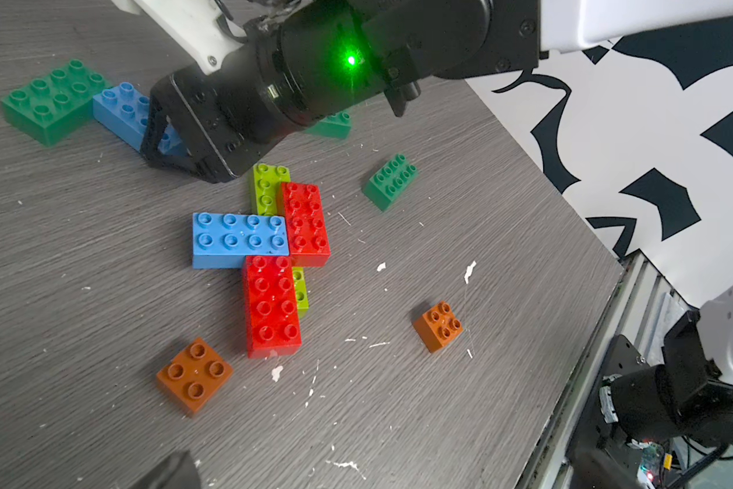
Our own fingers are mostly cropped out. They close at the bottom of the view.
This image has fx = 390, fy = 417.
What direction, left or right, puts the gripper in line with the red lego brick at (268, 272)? left
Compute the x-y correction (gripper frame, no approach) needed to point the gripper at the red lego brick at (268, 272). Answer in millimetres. 77 left, 47 down
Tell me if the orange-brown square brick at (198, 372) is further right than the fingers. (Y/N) N.
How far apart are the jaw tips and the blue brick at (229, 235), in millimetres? 216
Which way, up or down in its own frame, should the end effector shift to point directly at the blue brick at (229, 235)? down
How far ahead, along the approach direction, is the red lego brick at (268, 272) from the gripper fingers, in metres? 0.18
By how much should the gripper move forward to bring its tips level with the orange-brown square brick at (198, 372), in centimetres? 12
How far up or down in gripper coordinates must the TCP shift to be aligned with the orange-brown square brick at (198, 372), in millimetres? 81 down
